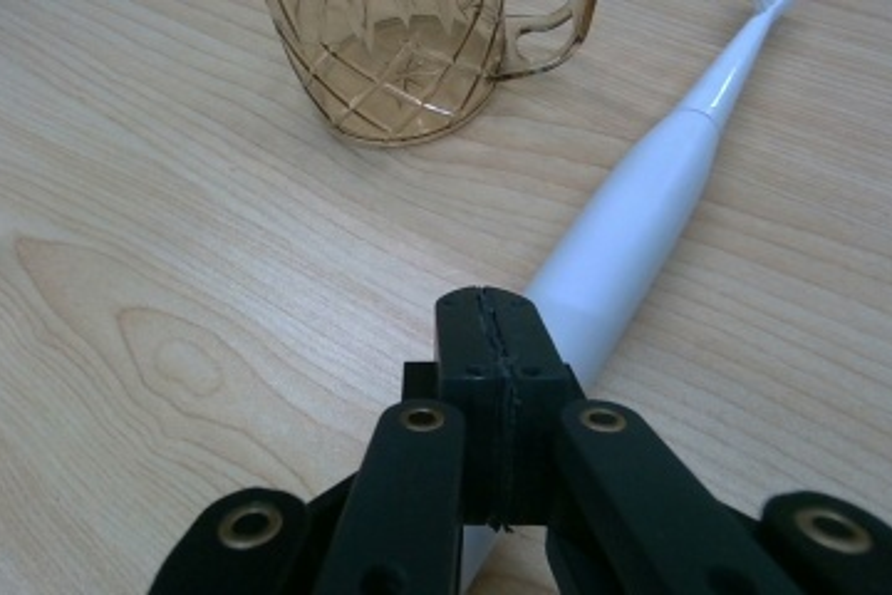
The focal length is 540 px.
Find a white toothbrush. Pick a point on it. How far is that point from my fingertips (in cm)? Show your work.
Where the fingertips would meet: at (477, 328), depth: about 11.2 cm
White toothbrush: at (590, 283), depth: about 11.7 cm
Forward = object depth - fingertip depth = 11.7 - 11.2 = 0.5 cm
Right of the fingertips: about 2.5 cm
Down from the fingertips: about -0.9 cm
Total distance = sqrt(forward^2 + right^2 + down^2) = sqrt(0.5^2 + 2.5^2 + (-0.9)^2) = 2.7 cm
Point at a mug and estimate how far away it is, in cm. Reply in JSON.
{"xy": [402, 63], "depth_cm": 15.2}
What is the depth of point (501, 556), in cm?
10.5
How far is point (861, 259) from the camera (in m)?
0.141
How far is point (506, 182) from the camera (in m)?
0.168
